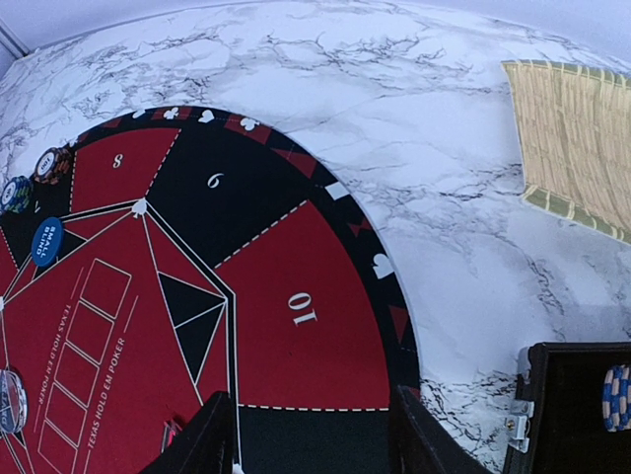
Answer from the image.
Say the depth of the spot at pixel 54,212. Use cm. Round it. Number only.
27
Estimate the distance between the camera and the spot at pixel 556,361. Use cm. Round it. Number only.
13
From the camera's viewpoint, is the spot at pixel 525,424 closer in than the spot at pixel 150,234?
Yes.
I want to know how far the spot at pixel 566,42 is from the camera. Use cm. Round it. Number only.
25
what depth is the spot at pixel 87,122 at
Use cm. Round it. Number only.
31
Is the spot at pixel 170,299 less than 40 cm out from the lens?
Yes.
